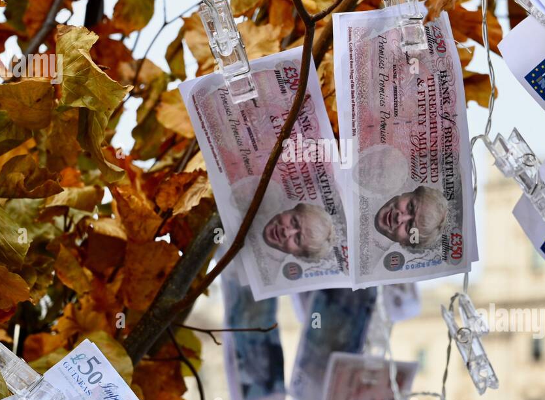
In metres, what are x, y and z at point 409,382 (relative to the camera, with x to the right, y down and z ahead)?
(0.17, 0.23, 1.10)

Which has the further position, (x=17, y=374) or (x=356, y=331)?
(x=356, y=331)

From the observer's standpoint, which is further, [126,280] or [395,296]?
[395,296]

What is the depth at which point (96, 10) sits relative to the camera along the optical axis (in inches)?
33.3

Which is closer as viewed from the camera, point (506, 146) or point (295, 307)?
point (506, 146)

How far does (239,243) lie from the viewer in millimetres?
587

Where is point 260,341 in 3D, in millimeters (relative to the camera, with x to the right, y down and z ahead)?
(-14, 168, 1051)

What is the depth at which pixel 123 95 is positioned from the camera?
0.50 m

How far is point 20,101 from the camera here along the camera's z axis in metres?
0.54

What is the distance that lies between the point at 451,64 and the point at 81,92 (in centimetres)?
23

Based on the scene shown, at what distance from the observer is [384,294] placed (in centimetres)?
115

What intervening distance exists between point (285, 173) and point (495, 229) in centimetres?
1708

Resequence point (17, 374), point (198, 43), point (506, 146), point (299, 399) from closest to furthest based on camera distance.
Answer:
point (17, 374)
point (506, 146)
point (198, 43)
point (299, 399)

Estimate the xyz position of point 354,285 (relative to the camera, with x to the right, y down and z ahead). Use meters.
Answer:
(0.05, 0.05, 0.56)

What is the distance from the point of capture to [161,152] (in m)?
0.82

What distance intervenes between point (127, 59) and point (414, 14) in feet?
1.22

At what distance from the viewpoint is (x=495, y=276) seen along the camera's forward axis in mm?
16992

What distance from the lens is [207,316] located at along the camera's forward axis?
15.1 meters

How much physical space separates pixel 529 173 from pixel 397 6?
145 mm

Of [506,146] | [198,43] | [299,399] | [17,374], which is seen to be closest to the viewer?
[17,374]

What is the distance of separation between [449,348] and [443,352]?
1565 centimetres

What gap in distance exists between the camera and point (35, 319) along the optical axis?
0.77 meters

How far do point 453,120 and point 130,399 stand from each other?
0.85ft
